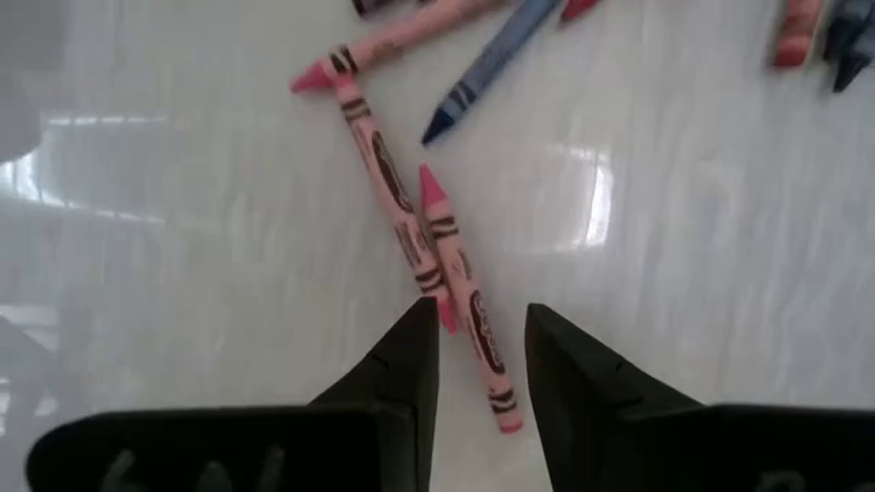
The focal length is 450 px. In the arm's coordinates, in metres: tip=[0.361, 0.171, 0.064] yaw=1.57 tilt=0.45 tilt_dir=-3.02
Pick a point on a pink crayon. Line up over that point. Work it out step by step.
Pink crayon: pixel (465, 297)
Spot straight below the gripper: (479, 314)
Gap right in the image ≈ -0.005 m
Gap up in the image ≈ 0.006 m
Image right, in the arm's axes = (cos(yaw), sin(yaw)) = (cos(1.57), sin(1.57)) = (0.001, 1.000)
Image up, in the arm's axes = (-sin(yaw), cos(yaw)) = (-1.000, 0.001)
Move = gap right · image right + gap up · image up = -0.005 · (0.001, 1.000) + 0.006 · (-1.000, 0.001) = (-0.006, -0.005) m
Target = tip + move = (0.361, 0.171) + (-0.006, -0.005) = (0.355, 0.166) m
Length of the move = √((-0.006)² + (-0.005)²) = 0.008 m
Already lined up (within 0.02 m)? 0.008 < 0.02, so yes
